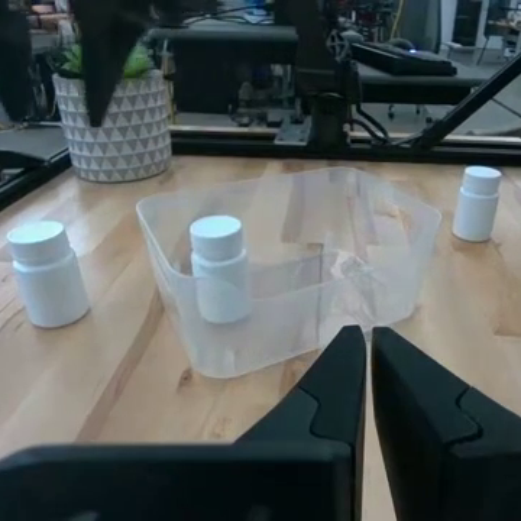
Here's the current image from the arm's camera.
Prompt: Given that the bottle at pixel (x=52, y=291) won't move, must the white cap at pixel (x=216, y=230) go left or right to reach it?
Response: left

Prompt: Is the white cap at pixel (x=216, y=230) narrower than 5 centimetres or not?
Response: yep

